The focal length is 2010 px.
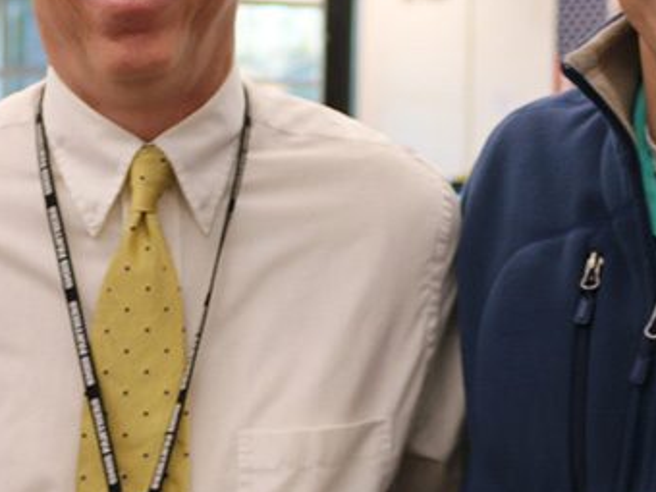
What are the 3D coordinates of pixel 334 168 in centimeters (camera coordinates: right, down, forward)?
(1, -8, 210)

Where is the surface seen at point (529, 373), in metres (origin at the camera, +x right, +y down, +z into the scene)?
(0.19, 0.12, 1.86)

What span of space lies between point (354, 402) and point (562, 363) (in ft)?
0.84

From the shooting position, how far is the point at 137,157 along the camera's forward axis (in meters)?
2.03

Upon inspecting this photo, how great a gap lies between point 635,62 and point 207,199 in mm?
451

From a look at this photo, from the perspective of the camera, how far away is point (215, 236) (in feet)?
6.68

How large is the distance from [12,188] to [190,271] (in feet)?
0.65

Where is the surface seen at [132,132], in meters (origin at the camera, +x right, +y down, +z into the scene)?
(-0.20, -0.12, 2.04)

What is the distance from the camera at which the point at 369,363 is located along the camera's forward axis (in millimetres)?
2019

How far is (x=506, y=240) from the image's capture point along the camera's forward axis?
6.46 ft

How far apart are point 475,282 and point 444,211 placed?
0.44ft

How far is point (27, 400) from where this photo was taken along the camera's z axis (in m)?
1.98

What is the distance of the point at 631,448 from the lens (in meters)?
1.76

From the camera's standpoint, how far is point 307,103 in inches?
87.4

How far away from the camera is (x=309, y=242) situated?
205 cm

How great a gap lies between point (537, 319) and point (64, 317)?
471mm

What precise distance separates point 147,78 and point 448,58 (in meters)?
16.4

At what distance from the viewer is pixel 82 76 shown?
202cm
